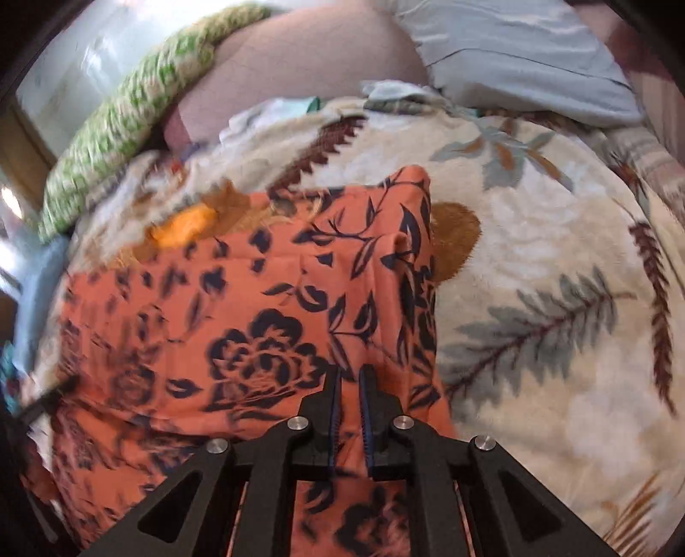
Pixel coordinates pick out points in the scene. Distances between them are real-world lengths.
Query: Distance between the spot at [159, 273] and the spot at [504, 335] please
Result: 270 millimeters
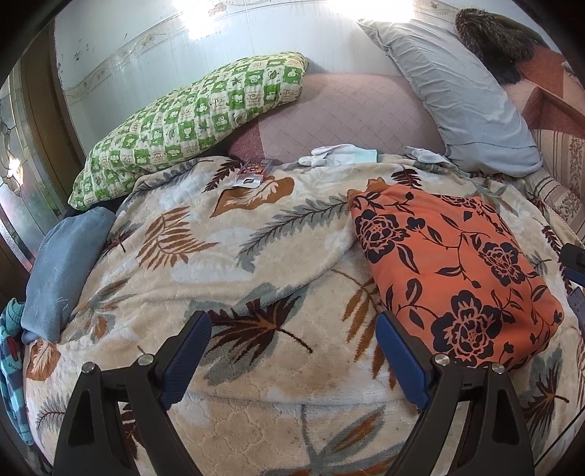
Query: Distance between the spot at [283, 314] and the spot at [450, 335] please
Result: 168 millimeters
